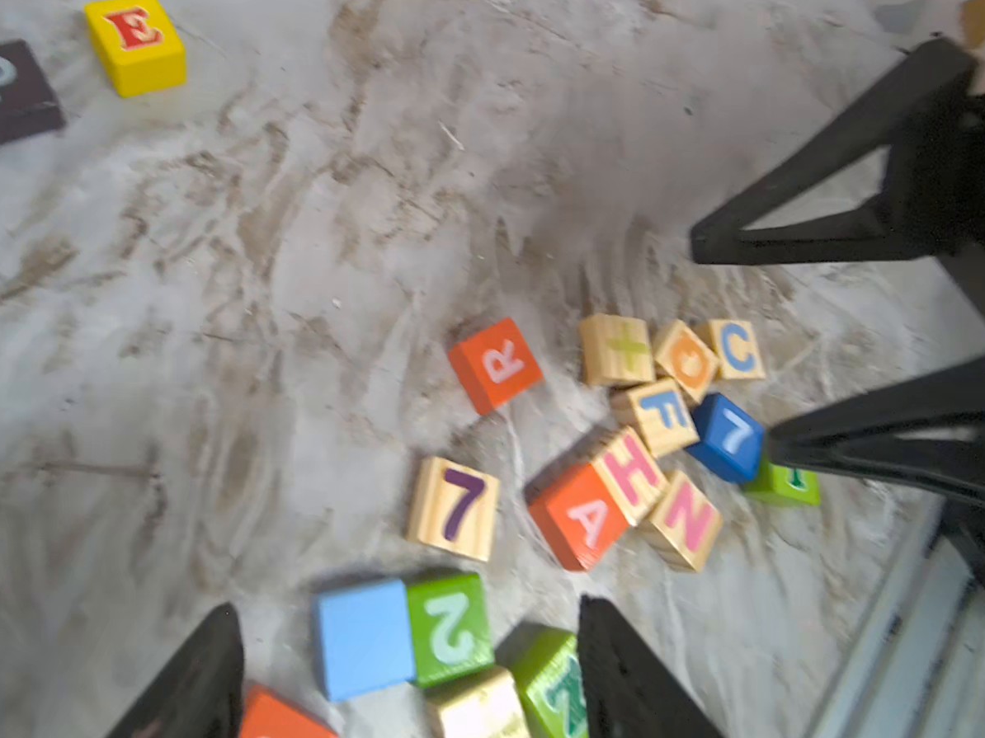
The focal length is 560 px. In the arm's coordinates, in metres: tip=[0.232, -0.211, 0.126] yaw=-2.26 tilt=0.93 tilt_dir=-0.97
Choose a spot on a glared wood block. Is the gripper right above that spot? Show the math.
Glared wood block: pixel (457, 493)
Where the gripper would land: (302, 603)
Offset right in the image ≈ 0.053 m
Offset up in the image ≈ 0.035 m
Image right, in the arm's axes = (cos(yaw), sin(yaw)) = (cos(-2.26), sin(-2.26)) = (-0.636, -0.772)
Image up, in the arm's axes = (-sin(yaw), cos(yaw)) = (0.772, -0.636)
Move = offset right * image right + offset up * image up = 0.053 * (-0.636, -0.772) + 0.035 * (0.772, -0.636) = (-0.007, -0.063) m
Target = tip + move = (0.232, -0.211) + (-0.007, -0.063) = (0.225, -0.274) m
Distance to move = sqrt((-0.007)^2 + (-0.063)^2) = 0.063 m
Lined up (within 0.02 m)? 0.063 >= 0.02, so no
